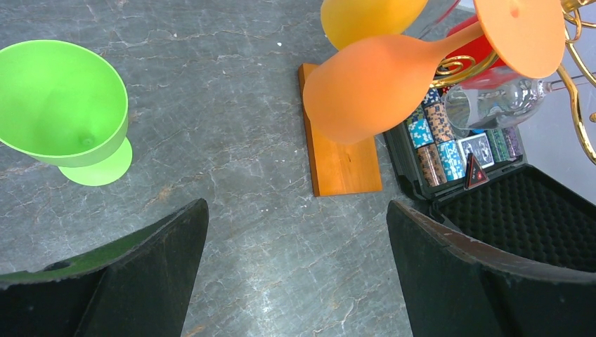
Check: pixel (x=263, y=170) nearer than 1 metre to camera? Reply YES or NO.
YES
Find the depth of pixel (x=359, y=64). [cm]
The range from the camera to pixel (x=359, y=64) is 22.1 centimetres.
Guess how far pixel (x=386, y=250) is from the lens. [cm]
Along the camera's viewing axis, pixel (x=386, y=250) is 50.4 centimetres out.
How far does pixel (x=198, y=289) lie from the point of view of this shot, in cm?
The distance between the lens and pixel (x=198, y=289) is 36.7 centimetres.
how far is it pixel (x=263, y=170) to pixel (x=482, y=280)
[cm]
A string stretched from pixel (x=263, y=170) to pixel (x=482, y=280) would measure 37.8 centimetres.
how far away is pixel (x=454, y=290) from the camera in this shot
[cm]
The camera sees pixel (x=454, y=290) at a depth of 8.4 centimetres.
